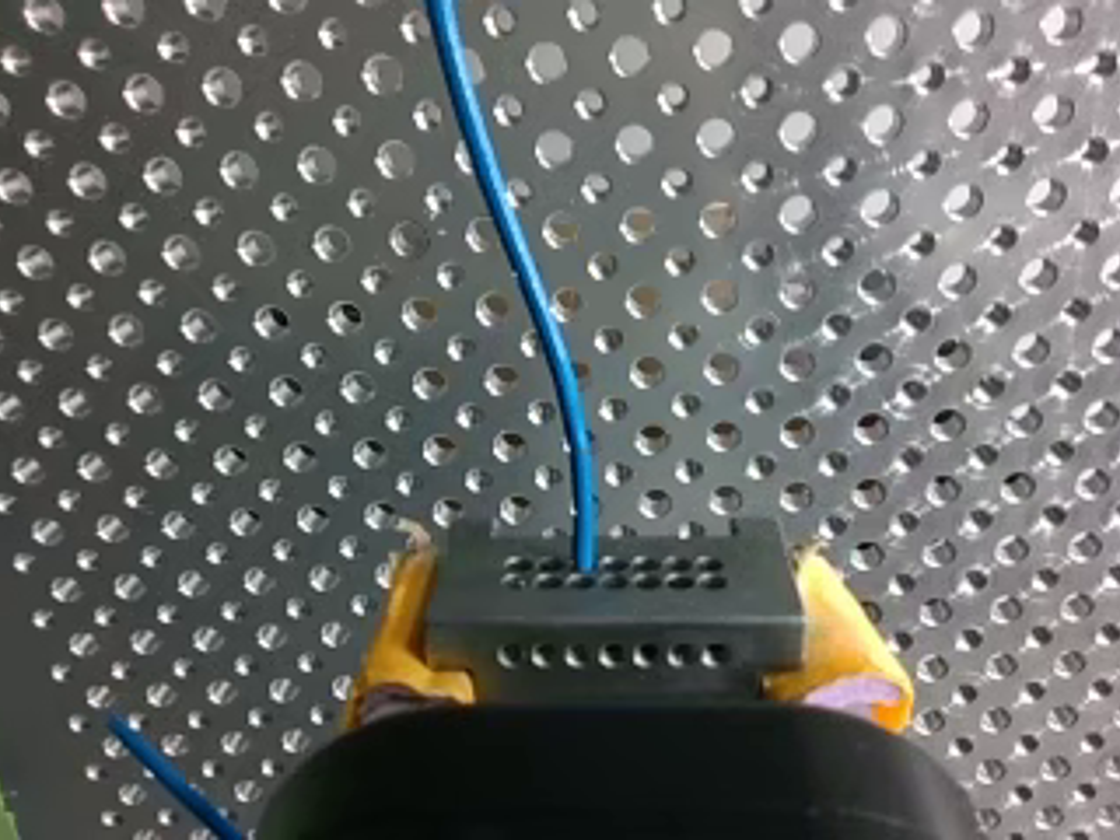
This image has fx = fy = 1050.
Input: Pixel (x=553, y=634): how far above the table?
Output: 174 mm
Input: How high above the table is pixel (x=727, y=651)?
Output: 174 mm
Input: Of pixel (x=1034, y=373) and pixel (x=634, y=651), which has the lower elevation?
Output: pixel (x=1034, y=373)
